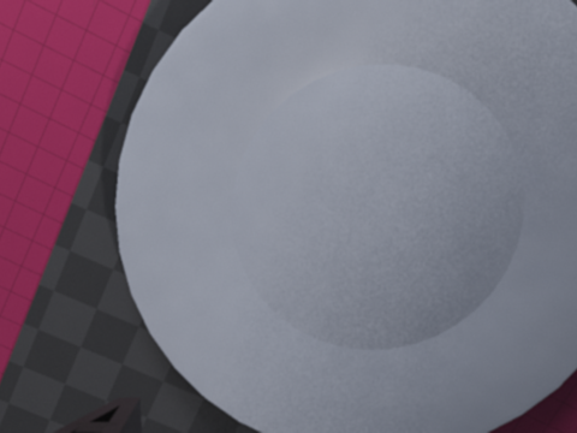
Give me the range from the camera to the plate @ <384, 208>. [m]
0.291
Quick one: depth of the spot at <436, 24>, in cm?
26.6
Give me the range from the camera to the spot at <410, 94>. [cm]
27.9
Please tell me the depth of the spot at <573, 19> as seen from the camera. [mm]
259
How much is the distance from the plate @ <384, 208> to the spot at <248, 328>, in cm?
9.1
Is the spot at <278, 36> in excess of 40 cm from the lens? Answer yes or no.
No
